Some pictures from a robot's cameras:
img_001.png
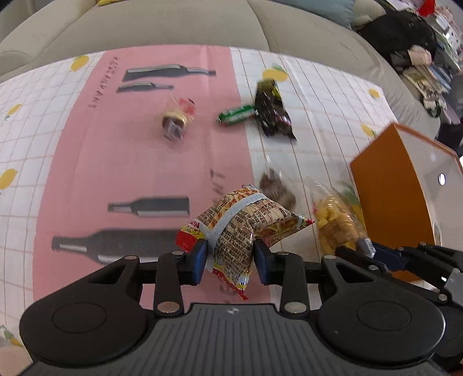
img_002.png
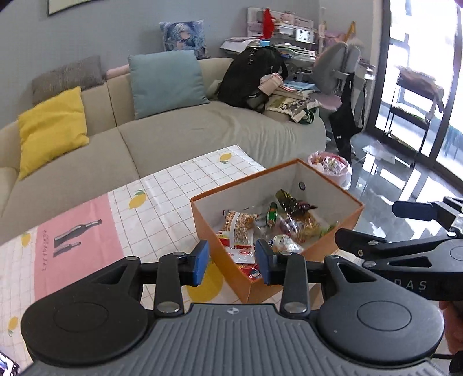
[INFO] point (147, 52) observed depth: 44.8 inches
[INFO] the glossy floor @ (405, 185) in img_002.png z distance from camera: 57.3 inches
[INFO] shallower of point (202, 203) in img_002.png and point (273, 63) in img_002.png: Point (202, 203) in img_002.png
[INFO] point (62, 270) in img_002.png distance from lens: 15.1 inches
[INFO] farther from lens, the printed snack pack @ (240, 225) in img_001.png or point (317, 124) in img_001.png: Point (317, 124) in img_001.png
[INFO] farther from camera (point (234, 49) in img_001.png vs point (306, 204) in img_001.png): Point (234, 49) in img_001.png
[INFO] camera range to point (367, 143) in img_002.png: 68.4 inches
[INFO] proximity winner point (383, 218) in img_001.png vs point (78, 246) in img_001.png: Point (78, 246) in img_001.png
